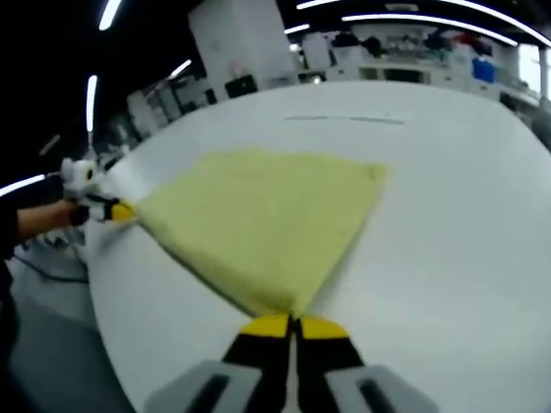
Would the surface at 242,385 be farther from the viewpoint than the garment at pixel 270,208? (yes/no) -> no
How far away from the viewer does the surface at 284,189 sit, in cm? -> approx. 22.7 centimetres
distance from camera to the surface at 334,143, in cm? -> approx. 32.5 centimetres
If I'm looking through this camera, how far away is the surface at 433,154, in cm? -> approx. 22.9 centimetres
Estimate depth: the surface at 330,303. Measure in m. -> approx. 0.131 metres
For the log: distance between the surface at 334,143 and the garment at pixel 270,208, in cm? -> approx. 19.1 centimetres
